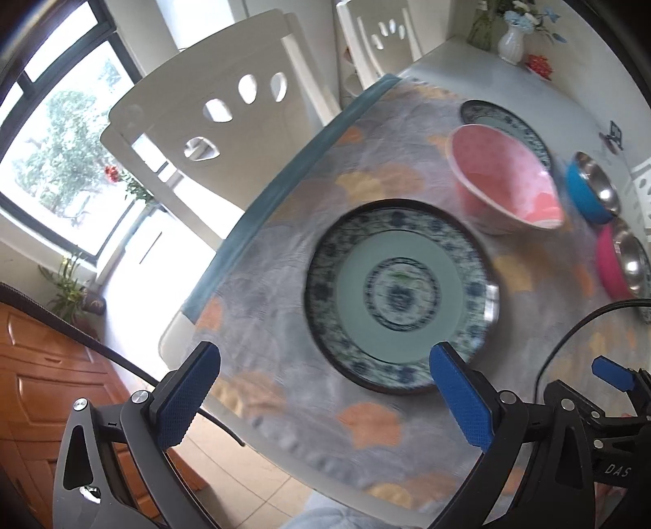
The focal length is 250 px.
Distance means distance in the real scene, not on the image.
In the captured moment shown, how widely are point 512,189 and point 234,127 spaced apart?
394 mm

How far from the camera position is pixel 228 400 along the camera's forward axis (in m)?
0.201

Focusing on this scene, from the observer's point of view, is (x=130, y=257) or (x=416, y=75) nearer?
(x=416, y=75)

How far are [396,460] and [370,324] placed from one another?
131 millimetres

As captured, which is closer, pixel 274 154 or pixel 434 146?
pixel 434 146

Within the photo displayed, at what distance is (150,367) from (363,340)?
1.300 metres

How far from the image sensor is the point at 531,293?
0.202 meters

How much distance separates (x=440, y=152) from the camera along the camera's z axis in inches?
10.71

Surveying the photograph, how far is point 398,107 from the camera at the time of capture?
30.7 cm

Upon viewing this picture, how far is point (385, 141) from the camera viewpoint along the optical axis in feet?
0.926

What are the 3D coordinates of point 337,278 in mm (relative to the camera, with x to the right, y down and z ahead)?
(13, 6, 224)

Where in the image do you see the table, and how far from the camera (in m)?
(277, 309), 0.224 m

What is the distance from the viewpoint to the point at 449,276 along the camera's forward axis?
0.700ft

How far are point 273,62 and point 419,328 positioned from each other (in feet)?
1.413

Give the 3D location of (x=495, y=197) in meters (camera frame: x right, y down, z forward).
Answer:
(0.206, -0.089, 0.239)

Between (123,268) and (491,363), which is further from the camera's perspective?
(123,268)

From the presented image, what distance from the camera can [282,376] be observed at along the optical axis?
0.672ft

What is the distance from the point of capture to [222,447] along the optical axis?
826 millimetres
